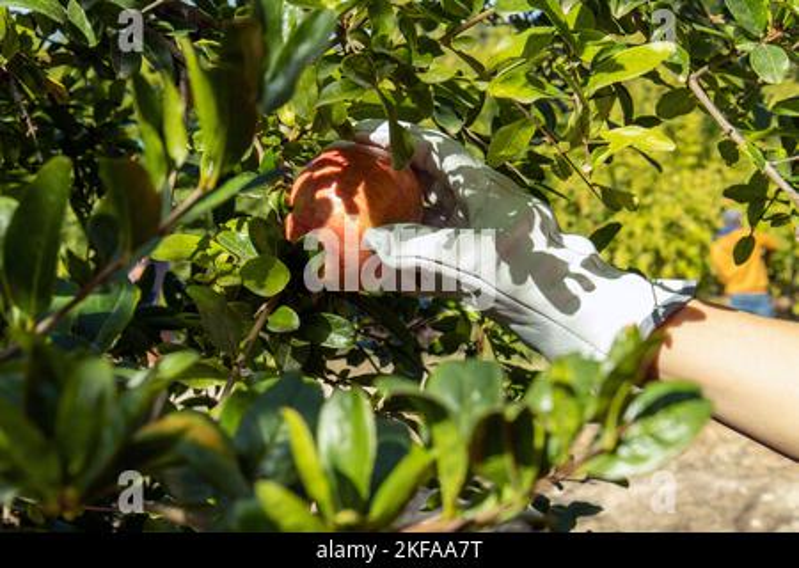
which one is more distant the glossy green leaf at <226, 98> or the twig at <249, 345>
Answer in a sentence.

When the glossy green leaf at <226, 98> and the twig at <249, 345> are compared by camera distance, the farther is the twig.

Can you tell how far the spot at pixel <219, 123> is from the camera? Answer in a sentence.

The spot at pixel <219, 123> lies at roughly 58.3 cm from the camera.

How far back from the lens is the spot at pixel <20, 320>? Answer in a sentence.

Relative to the camera, the spot at pixel <20, 320> sits at a depth of 59.3 cm.

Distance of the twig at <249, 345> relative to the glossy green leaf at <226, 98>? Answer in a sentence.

A straight line from the glossy green leaf at <226, 98> to the twig at <249, 345> would be 30.0 cm long.

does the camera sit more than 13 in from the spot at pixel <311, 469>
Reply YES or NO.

YES.

